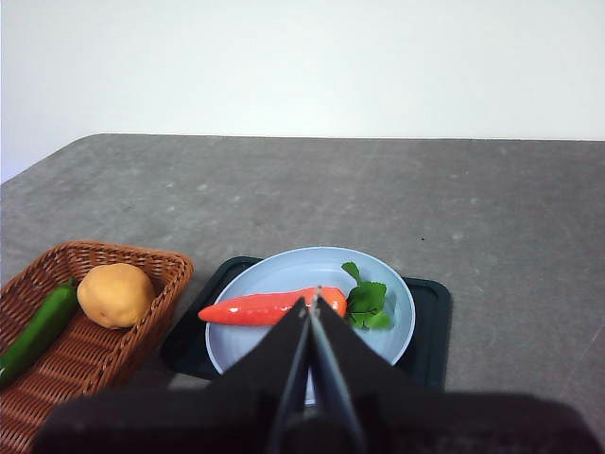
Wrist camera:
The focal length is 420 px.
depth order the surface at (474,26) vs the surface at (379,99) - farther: The surface at (379,99)
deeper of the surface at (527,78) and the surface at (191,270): The surface at (527,78)
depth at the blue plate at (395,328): 16 inches
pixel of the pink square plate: Not in frame
